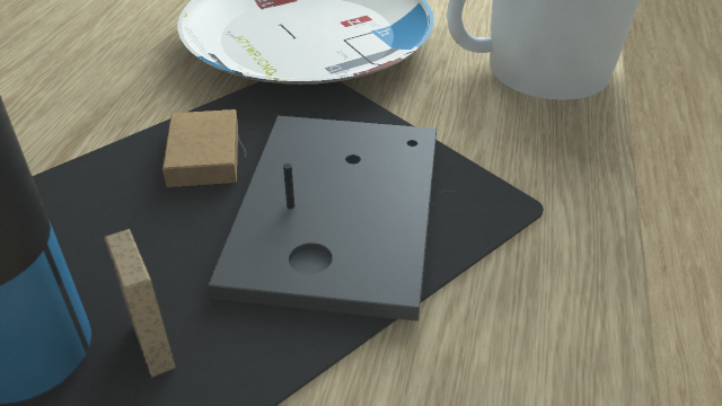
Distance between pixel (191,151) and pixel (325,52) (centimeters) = 14
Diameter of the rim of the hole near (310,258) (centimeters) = 2
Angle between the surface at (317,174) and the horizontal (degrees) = 0
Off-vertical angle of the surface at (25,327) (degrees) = 0
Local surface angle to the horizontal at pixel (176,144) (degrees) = 0
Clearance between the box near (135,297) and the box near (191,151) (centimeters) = 9
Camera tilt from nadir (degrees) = 49
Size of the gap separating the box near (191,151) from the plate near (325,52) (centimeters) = 3
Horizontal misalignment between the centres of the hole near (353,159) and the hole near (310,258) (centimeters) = 8
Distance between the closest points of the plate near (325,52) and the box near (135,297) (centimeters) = 17
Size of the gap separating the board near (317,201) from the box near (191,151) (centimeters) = 1
